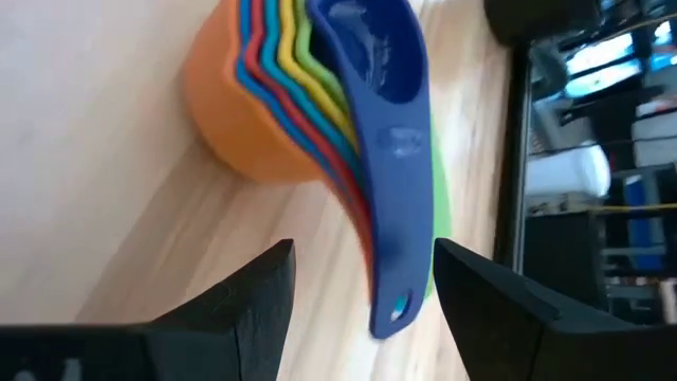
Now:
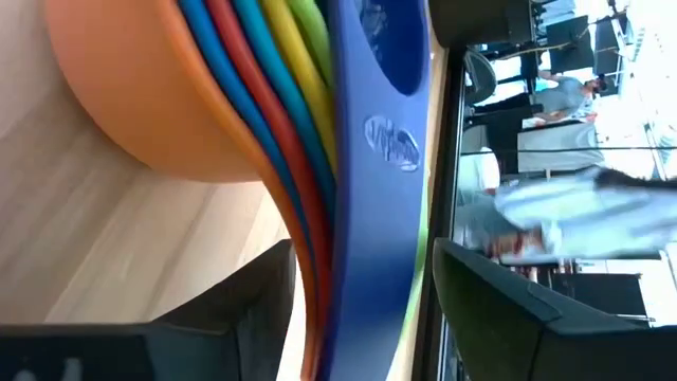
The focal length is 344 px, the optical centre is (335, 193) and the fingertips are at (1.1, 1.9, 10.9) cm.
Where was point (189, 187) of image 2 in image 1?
[276, 189]
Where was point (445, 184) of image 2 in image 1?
[512, 184]
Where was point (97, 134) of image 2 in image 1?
[217, 162]
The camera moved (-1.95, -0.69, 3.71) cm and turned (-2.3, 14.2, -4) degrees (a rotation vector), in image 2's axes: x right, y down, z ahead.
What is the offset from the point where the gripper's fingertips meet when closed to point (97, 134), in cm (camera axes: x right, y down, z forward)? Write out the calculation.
In image 1: (217, 162)
Lens distortion: small
Corrected for the turn = (217, 162) rotated by (2.3, -14.2, 4) degrees = (113, 131)
Parallax in x = 113 - 97 = 16 px
Pixels from centre = 113 - 335 = -222 px
Depth = (focal length · move right - pixels from centre · move ahead) / parallax = (344 · (-1.95) - (-222) · 3.71) / 16 = (-670.8 - (-823.62)) / 16 = 152.82 / 16 = 9.6 cm
Right of the camera = (x - centre x) · depth / focal length = (97 - 335) · 9.6 / 344 = -6.6 cm
Down from the camera = (y - centre y) · depth / focal length = (134 - 193) · 9.6 / 344 = -1.6 cm
From the fingertips = (right, down, depth) - fingertips = (-6.6, -1.6, 9.6) - (1.1, 1.9, 10.9) = (-7.7, -3.5, -1.3) cm
Is that point where the fingertips would close? no
